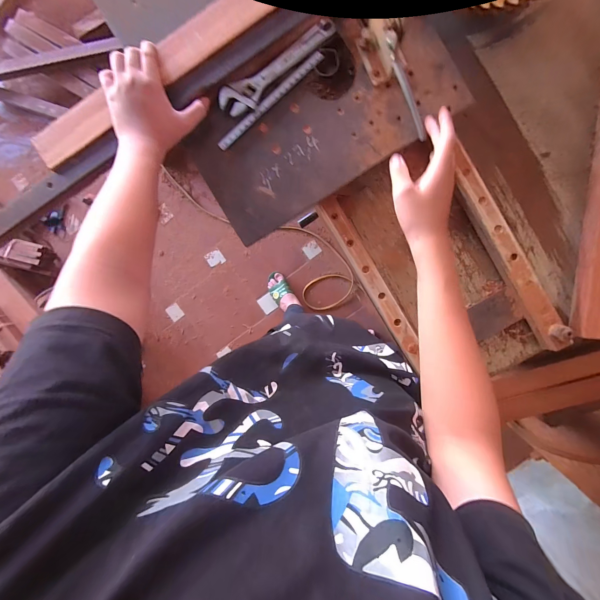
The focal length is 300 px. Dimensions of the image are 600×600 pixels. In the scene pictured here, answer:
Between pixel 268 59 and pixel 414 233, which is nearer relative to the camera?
pixel 414 233

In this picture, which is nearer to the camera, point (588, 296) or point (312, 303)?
point (588, 296)

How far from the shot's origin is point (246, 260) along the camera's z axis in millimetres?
1305

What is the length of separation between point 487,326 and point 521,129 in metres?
0.33

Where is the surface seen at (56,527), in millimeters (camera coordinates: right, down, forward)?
(-125, 117, 151)

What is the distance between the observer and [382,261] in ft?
1.67

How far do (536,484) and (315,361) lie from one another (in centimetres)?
137.0

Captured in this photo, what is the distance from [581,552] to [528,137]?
131.9 cm

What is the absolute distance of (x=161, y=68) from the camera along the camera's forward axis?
41.2cm

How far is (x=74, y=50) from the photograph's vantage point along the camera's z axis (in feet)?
4.34

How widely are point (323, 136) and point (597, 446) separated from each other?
1.23 meters

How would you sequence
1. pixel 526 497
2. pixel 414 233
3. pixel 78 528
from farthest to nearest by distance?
1. pixel 526 497
2. pixel 414 233
3. pixel 78 528

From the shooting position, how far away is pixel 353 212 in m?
0.50

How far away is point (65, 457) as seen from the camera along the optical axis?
0.17 m

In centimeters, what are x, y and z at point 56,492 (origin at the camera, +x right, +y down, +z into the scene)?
(-13.1, 10.4, 15.9)

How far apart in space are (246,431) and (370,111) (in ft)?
1.51

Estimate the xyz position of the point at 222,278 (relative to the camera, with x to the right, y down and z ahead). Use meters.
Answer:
(-0.348, -0.095, 1.321)

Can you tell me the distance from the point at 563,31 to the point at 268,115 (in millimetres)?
489

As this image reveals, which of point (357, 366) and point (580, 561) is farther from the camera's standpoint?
point (580, 561)

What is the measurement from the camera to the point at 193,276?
1.34m

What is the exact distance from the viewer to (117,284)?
0.27 metres

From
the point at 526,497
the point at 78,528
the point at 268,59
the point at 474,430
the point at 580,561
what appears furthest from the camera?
the point at 526,497

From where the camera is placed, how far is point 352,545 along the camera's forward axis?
0.18m
